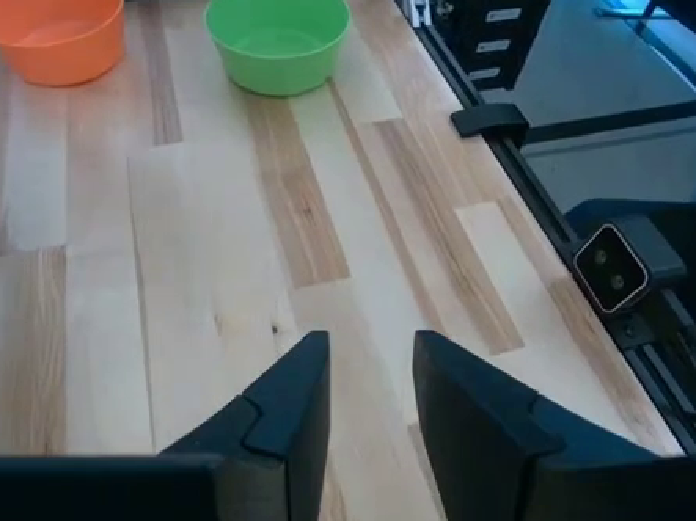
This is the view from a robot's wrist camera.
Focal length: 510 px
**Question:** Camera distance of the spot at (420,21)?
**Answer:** I'd estimate 50.0 cm.

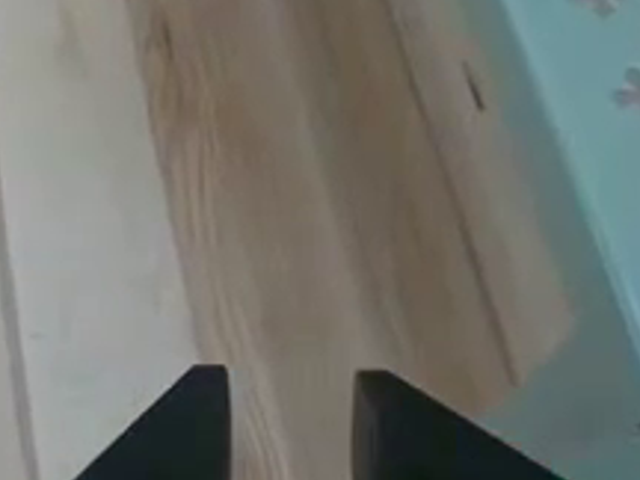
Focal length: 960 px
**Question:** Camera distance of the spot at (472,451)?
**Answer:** I'd estimate 8.6 cm.

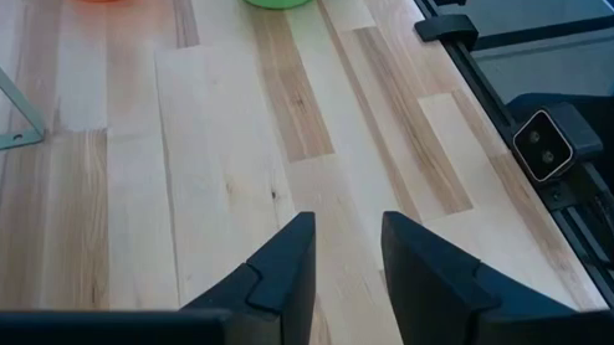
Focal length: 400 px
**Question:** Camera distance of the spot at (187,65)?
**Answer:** I'd estimate 37.5 cm.

